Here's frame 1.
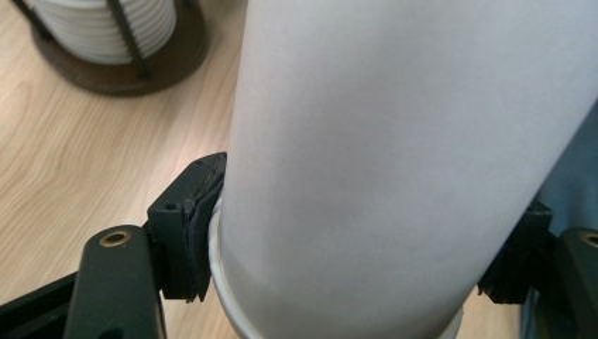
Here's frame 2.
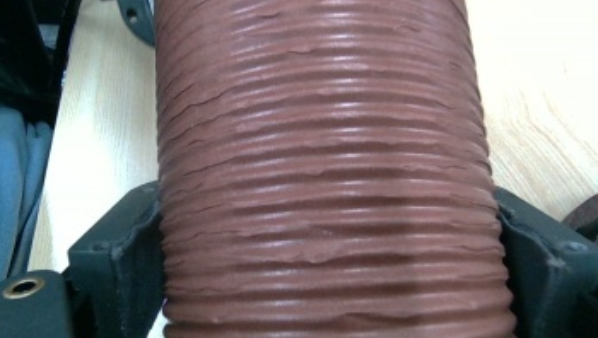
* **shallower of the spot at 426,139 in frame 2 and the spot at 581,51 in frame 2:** the spot at 426,139 in frame 2
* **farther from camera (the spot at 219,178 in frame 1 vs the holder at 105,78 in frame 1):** the holder at 105,78 in frame 1
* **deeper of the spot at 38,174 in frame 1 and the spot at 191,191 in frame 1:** the spot at 38,174 in frame 1
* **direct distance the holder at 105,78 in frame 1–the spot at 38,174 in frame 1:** 7 centimetres
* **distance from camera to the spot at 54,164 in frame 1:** 18 centimetres
